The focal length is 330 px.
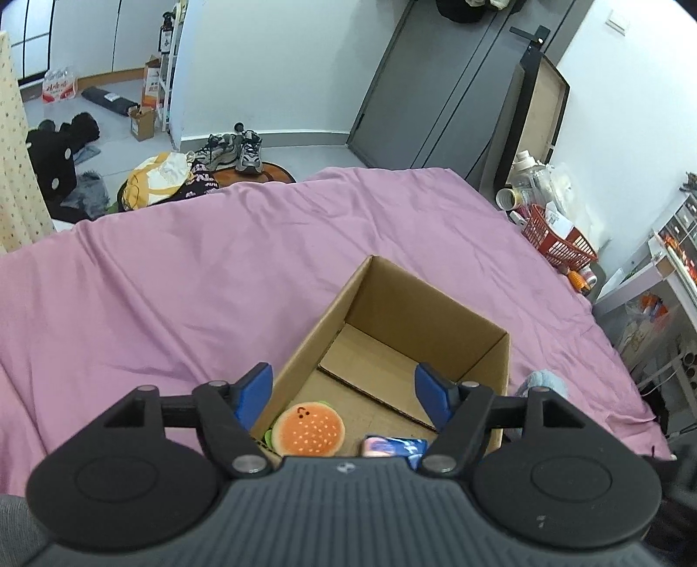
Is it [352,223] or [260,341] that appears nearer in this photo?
[260,341]

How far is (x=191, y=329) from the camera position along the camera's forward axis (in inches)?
10.83

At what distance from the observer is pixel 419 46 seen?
1120 millimetres

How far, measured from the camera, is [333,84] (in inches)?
50.92

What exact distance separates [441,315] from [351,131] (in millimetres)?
1583

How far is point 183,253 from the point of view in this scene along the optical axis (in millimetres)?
323

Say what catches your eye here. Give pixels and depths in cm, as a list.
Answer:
- pink bedsheet (174, 270): 30.6 cm
- orange burger plush (309, 429): 21.7 cm
- red basket (555, 240): 59.0 cm
- blue packet (394, 447): 23.0 cm
- open cardboard box (492, 344): 28.0 cm

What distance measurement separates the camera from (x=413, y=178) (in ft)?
1.956

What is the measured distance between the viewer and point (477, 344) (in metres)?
0.288

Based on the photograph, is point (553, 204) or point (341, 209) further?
point (553, 204)

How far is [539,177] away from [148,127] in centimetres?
148.6

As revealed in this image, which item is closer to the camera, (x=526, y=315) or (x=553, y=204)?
(x=526, y=315)

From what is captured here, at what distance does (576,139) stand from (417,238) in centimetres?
86.3

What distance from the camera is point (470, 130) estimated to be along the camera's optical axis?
1111mm

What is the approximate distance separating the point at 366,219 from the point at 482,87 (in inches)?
39.86

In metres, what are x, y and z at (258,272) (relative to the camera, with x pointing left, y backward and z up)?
(0.094, -0.343, 0.019)

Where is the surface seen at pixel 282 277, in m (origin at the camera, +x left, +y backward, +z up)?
(0.067, -0.350, 0.014)

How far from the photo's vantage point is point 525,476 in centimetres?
5.0
